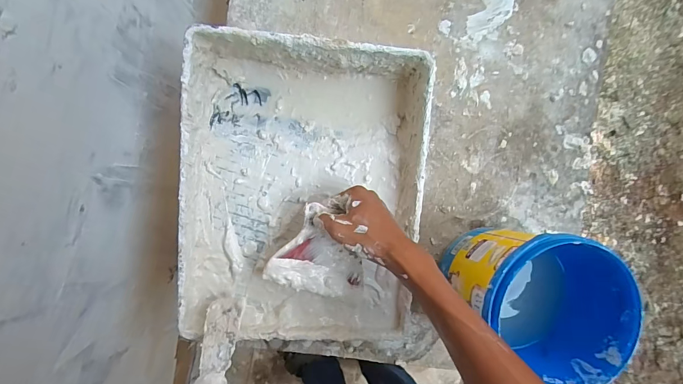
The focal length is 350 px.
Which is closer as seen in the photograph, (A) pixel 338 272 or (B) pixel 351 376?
(A) pixel 338 272

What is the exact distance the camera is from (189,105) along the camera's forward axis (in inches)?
15.13

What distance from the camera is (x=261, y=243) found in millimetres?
446

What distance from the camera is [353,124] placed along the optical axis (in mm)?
475

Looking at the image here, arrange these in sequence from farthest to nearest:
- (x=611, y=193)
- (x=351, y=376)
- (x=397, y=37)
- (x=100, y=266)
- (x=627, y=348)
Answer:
(x=611, y=193) > (x=351, y=376) > (x=397, y=37) > (x=100, y=266) > (x=627, y=348)

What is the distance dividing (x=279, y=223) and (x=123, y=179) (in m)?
0.203

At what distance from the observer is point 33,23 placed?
27.9 cm

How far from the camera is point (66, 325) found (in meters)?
0.394

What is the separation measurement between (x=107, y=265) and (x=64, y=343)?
0.093m

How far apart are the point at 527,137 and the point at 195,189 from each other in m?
0.462

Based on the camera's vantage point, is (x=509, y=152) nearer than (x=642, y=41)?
Yes

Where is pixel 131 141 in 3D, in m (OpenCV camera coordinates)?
(-0.262, -0.063, 0.440)

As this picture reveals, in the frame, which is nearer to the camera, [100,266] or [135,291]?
[100,266]

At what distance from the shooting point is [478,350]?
29.0 centimetres

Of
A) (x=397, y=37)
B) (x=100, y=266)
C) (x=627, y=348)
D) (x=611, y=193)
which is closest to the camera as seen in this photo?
(x=627, y=348)

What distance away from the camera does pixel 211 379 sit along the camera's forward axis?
0.345 m

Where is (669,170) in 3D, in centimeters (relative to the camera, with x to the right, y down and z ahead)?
(122.5, -8.1, 132.1)

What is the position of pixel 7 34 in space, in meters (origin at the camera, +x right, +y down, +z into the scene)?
(-0.247, -0.116, 0.261)

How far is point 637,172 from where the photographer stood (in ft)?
4.236

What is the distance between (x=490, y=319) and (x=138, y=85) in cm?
47.9

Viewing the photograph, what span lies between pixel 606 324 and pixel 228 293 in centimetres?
44.1

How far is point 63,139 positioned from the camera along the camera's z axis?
0.332 m

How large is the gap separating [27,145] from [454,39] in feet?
1.660
